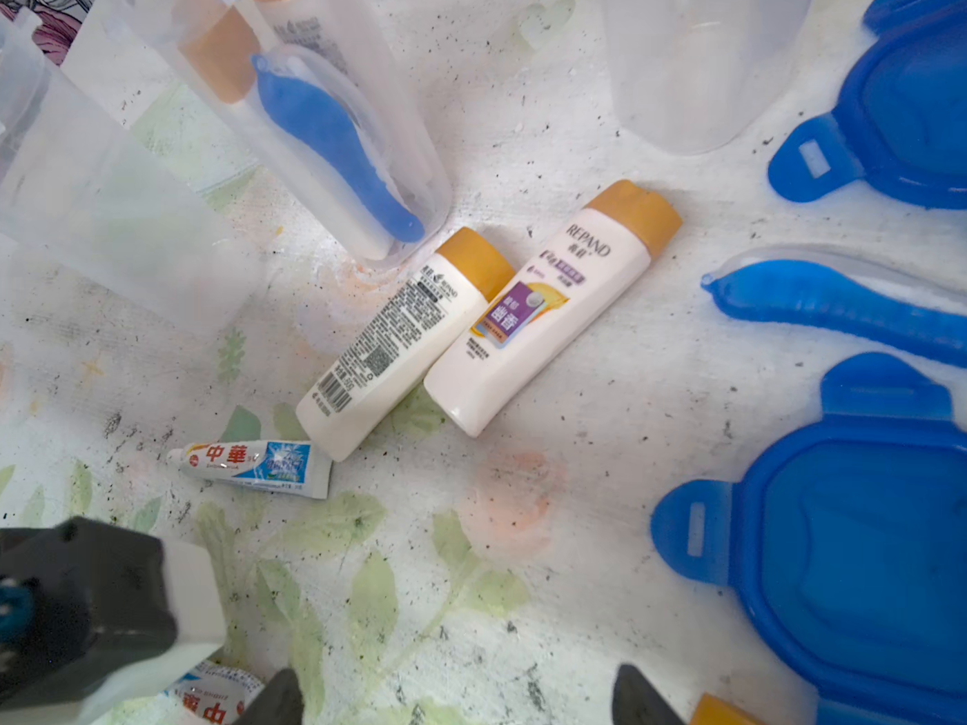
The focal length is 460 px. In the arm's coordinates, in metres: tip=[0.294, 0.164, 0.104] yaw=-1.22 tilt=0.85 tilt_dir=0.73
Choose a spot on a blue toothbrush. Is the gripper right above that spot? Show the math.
Blue toothbrush: at (333, 140)
Going straight down, the gripper lands at: (552, 638)
Offset right in the image ≈ -0.063 m
Offset up in the image ≈ 0.179 m
Image right, in the arm's axes = (cos(yaw), sin(yaw)) = (cos(-1.22), sin(-1.22)) = (0.344, -0.939)
Image up, in the arm's axes = (-sin(yaw), cos(yaw)) = (0.939, 0.344)
Move = offset right * image right + offset up * image up = -0.063 * (0.344, -0.939) + 0.179 * (0.939, 0.344) = (0.146, 0.121) m
Target = tip + move = (0.294, 0.164) + (0.146, 0.121) = (0.440, 0.285) m
Length of the move = sqrt(0.146^2 + 0.121^2) = 0.190 m
Lined up (within 0.02 m)? 0.190 >= 0.02, so no
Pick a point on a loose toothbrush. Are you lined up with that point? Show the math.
Loose toothbrush: at (901, 319)
Going straight down, the gripper lands at: (552, 638)
Offset right in the image ≈ 0.124 m
Offset up in the image ≈ 0.098 m
Image right, in the arm's axes = (cos(yaw), sin(yaw)) = (cos(-1.22), sin(-1.22)) = (0.344, -0.939)
Image up, in the arm's axes = (-sin(yaw), cos(yaw)) = (0.939, 0.344)
Move = offset right * image right + offset up * image up = 0.124 * (0.344, -0.939) + 0.098 * (0.939, 0.344) = (0.135, -0.083) m
Target = tip + move = (0.294, 0.164) + (0.135, -0.083) = (0.429, 0.081) m
Length of the move = sqrt(0.135^2 + (-0.083)^2) = 0.158 m
Lined up (within 0.02 m)? 0.158 >= 0.02, so no
